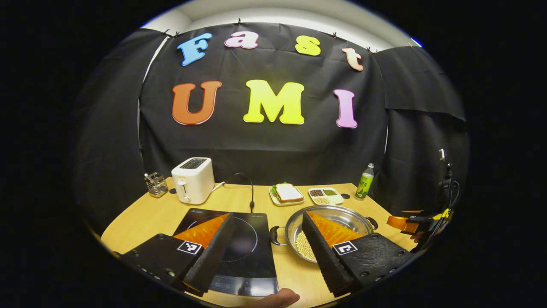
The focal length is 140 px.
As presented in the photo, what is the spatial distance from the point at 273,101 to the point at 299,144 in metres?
0.328

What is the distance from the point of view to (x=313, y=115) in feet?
2.559

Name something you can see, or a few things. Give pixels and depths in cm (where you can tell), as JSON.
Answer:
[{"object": "white toaster", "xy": [193, 179], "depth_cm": 44.3}, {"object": "sandwich", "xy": [287, 193], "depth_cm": 58.3}, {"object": "small wire holder", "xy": [156, 184]}, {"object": "black induction cooktop", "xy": [245, 239], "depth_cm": 30.7}]

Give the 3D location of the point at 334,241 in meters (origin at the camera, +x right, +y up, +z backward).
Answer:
(0.047, -0.072, -0.076)

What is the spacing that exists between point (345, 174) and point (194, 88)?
3.829ft

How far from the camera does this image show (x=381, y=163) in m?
0.829

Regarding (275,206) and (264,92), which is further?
(264,92)

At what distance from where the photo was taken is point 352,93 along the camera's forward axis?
2.391ft

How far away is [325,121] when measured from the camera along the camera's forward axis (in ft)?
2.558

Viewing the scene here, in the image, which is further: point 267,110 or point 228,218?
point 267,110

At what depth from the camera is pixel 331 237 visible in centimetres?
8.3

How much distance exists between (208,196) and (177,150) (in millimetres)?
399

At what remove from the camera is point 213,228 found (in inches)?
4.00

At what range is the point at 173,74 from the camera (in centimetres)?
57.0

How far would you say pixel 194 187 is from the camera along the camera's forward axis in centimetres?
45.0

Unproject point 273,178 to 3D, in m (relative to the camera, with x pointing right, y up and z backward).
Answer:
(0.005, -0.151, -0.815)

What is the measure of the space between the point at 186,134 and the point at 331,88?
3.180 feet
